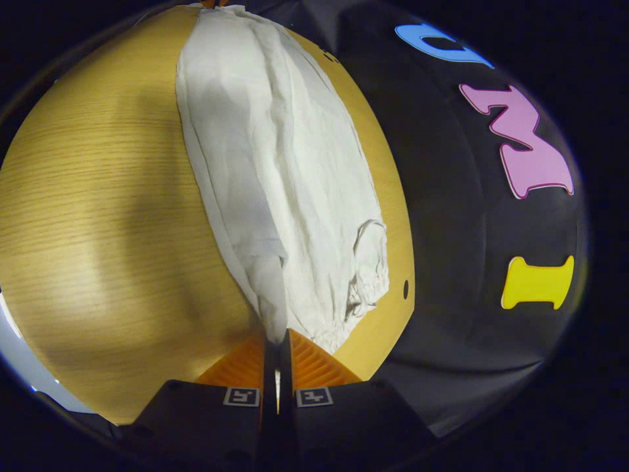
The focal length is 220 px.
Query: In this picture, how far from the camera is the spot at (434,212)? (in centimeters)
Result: The spot at (434,212) sits about 53.6 cm away.
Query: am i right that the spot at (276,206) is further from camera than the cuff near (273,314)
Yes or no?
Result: Yes.
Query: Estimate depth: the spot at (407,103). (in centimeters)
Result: Maybe 46.3 cm.
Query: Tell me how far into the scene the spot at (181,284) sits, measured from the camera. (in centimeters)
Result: Around 10.4 cm.
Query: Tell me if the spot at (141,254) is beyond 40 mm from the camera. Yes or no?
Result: Yes.
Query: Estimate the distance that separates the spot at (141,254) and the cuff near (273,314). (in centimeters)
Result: That's roughly 9.9 cm.
